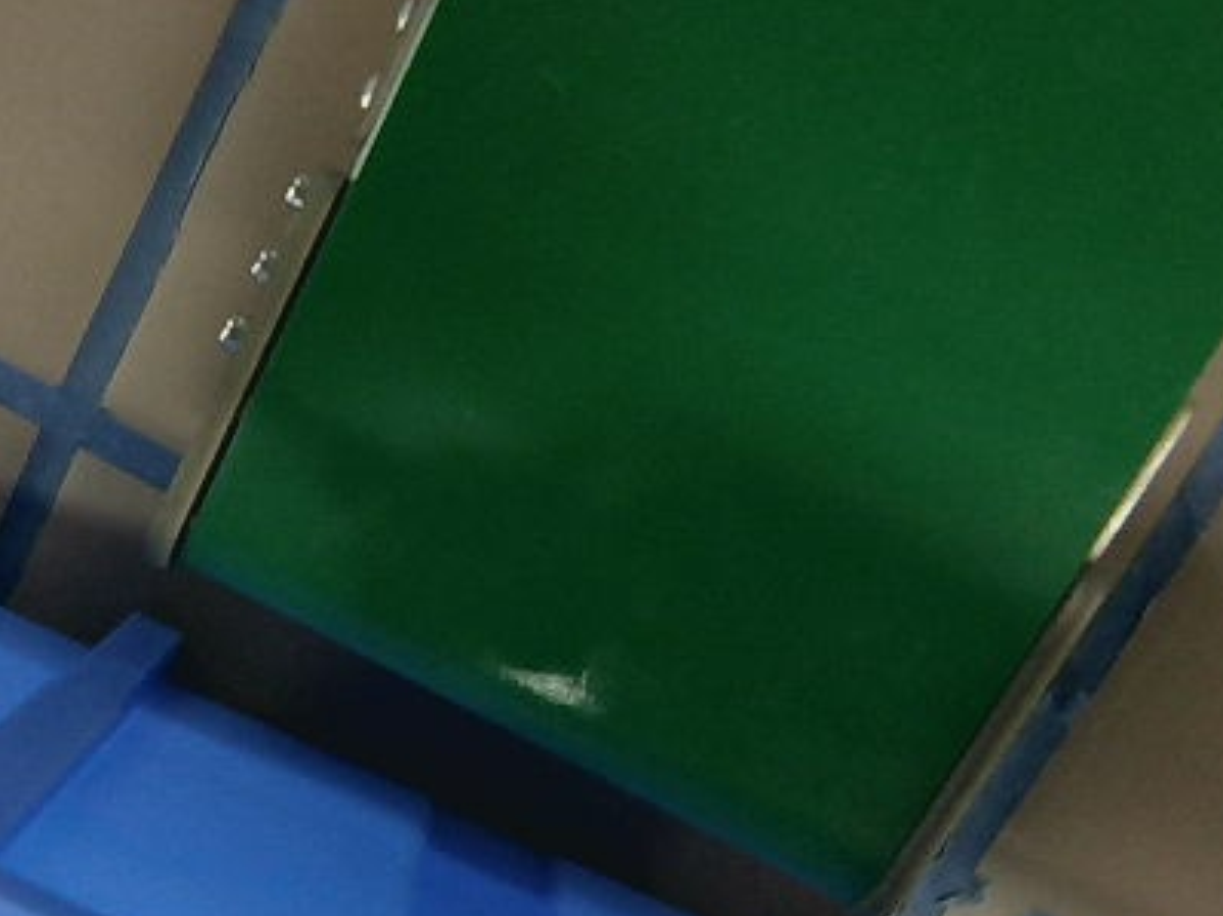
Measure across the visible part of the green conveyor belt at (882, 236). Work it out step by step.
True size: about 14.5 cm
Edges: (440, 9), (1184, 392)
Apparent size = sqrt((1184 - 440)^2 + (392 - 9)^2) = 837 px
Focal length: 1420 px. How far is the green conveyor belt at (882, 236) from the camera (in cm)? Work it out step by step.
Distance from the camera = focal length * true size / apparent size = 1420 * 14.5 / 837 = 24.6 cm
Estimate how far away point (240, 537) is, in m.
0.266
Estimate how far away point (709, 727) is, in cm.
26.7
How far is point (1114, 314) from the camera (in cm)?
24.6
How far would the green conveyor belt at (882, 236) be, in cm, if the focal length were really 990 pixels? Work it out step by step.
Distance from the camera = focal length * true size / apparent size = 990 * 14.5 / 837 = 17.2 cm
